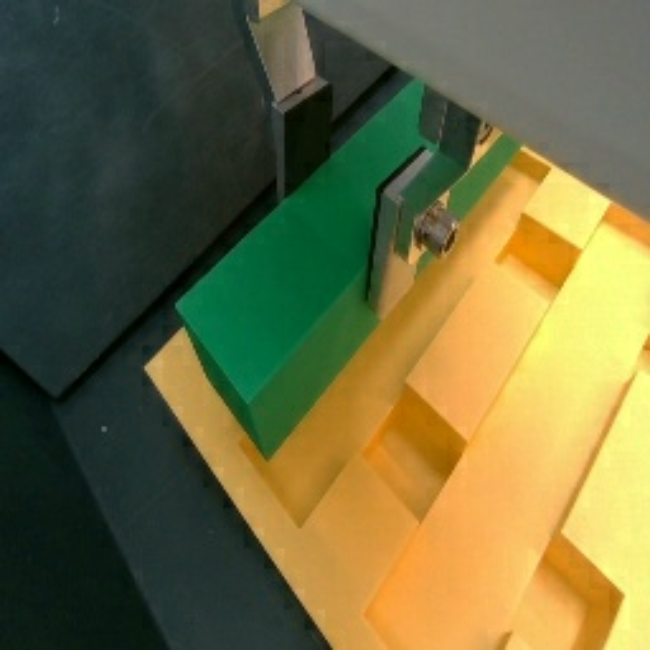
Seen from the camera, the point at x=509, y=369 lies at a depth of 0.177 m.
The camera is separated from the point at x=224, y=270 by 0.128 m.
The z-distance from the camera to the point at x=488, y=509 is 0.162 m.
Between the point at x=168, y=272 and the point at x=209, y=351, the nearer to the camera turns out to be the point at x=209, y=351.
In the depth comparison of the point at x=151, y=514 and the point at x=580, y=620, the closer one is the point at x=580, y=620.
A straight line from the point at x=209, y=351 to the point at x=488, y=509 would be 0.122 m long.
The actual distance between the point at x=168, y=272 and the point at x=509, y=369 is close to 0.219 m.
